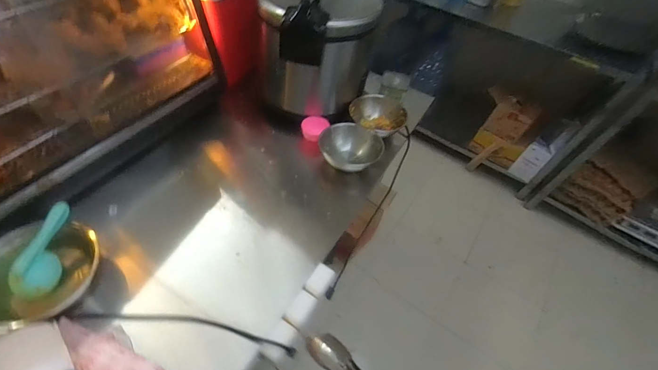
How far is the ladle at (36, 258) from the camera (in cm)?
69.8
